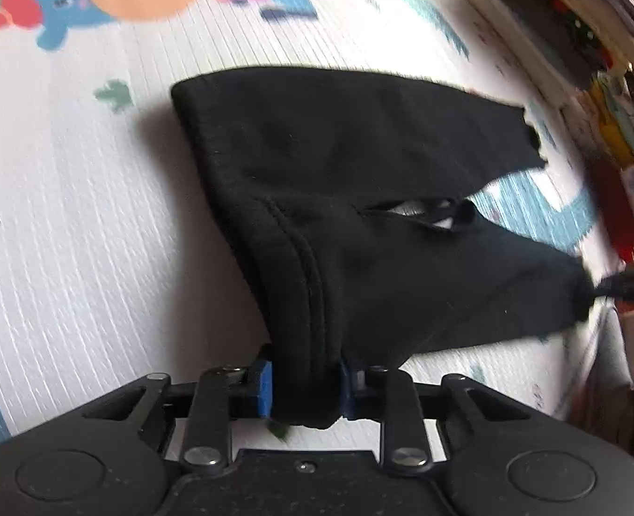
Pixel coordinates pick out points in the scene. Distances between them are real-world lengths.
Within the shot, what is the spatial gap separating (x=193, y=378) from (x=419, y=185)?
18.4cm

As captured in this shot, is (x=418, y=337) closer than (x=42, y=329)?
No

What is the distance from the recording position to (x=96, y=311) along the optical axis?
0.133 meters

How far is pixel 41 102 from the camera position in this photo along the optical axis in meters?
0.135

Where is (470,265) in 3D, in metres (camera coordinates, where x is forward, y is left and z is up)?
(0.225, -0.106, -0.005)

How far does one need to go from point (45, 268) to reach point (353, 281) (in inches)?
6.16

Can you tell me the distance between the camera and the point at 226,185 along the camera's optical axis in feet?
0.522

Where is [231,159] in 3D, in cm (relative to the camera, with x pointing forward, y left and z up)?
(16.5, 4.2, 4.9)

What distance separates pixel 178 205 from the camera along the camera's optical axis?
0.164 m

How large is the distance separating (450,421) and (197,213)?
146mm

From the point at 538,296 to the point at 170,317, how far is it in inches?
11.90

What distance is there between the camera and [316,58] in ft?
0.783

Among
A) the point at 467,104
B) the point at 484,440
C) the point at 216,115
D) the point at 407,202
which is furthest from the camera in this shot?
the point at 467,104

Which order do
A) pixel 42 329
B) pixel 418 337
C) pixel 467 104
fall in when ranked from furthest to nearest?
pixel 467 104
pixel 418 337
pixel 42 329

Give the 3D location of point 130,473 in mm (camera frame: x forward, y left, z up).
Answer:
(47, 34, -39)

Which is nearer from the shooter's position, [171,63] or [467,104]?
[171,63]

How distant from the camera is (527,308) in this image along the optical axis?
26.3 centimetres

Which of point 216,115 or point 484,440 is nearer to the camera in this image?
point 484,440

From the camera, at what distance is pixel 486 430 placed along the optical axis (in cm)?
6.3

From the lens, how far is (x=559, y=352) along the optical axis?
320 millimetres

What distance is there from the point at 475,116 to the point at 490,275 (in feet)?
0.615

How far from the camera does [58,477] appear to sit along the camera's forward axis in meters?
0.040

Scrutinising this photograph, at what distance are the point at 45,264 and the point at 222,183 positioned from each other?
0.096 m
